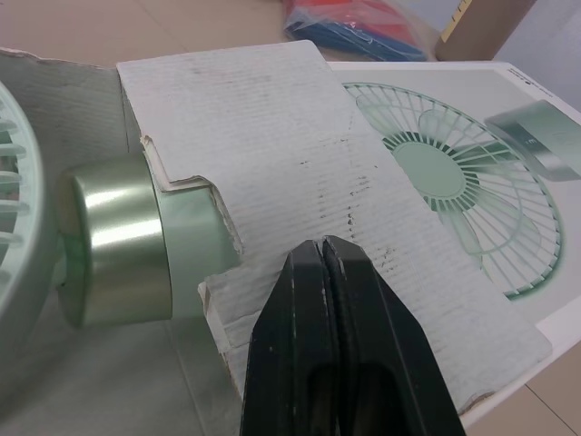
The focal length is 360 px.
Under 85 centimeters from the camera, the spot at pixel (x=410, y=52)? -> Yes
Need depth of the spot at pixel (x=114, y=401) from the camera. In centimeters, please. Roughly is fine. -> 14 centimeters
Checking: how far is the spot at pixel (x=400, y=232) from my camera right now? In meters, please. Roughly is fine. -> 0.12 meters
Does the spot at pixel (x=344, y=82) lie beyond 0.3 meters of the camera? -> No
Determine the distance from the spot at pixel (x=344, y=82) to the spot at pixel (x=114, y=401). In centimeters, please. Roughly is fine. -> 17 centimeters
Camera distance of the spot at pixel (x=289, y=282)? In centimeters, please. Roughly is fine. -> 7 centimeters
